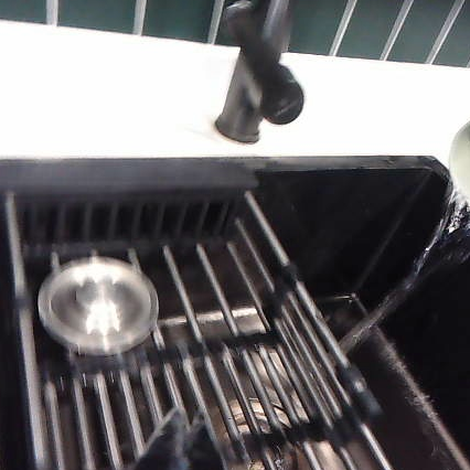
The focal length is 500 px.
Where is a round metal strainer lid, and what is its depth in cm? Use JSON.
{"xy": [97, 303], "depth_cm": 36.7}
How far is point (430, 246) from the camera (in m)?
0.558
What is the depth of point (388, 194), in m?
0.558
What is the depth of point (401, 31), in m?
0.596
